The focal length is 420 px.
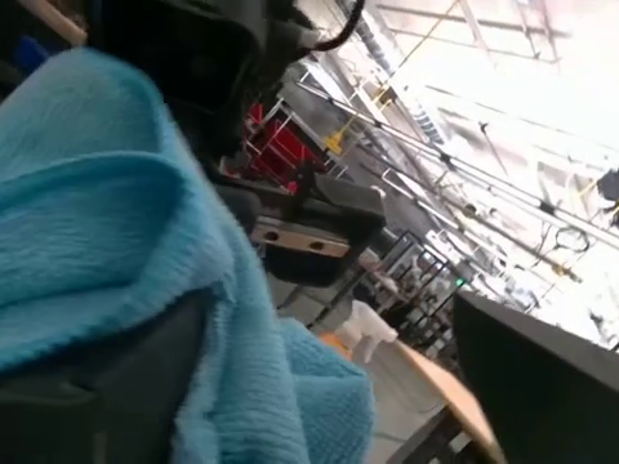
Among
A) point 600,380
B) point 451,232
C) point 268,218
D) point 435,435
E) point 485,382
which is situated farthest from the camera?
point 451,232

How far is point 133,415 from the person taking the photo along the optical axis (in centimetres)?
6.9

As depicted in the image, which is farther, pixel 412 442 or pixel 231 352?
pixel 412 442

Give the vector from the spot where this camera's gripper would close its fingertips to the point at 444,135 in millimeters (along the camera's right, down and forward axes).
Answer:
(1651, -1205, 5123)

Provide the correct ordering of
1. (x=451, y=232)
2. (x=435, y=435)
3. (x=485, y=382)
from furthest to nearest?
(x=451, y=232), (x=435, y=435), (x=485, y=382)

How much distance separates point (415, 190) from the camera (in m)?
5.393

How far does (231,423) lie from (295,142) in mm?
4785

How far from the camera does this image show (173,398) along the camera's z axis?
83 mm

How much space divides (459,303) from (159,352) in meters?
0.072

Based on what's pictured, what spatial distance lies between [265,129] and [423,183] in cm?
217.3

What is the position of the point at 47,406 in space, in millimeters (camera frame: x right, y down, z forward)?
(-31, 21, 48)

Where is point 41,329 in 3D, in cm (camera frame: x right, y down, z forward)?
(-4.6, 1.7, 6.9)

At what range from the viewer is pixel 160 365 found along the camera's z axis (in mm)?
78

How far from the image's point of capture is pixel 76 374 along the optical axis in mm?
61

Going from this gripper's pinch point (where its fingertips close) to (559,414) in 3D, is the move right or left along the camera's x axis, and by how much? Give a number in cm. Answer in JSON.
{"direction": "right", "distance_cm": 3.6}

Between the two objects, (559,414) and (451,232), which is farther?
(451,232)

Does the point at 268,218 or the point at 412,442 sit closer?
the point at 268,218

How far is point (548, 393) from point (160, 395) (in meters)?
0.071

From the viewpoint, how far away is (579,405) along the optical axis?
67 mm

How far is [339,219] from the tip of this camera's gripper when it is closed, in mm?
77

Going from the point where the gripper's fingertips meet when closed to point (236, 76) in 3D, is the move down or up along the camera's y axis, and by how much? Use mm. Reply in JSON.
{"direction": "up", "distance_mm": 74}

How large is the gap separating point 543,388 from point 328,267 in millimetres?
122

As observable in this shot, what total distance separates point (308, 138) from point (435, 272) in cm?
226.0

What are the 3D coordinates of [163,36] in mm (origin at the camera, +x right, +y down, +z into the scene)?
(-49, -66, 138)

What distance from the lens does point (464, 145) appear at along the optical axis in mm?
5257

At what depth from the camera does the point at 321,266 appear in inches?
7.51

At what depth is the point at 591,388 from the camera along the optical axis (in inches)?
2.57
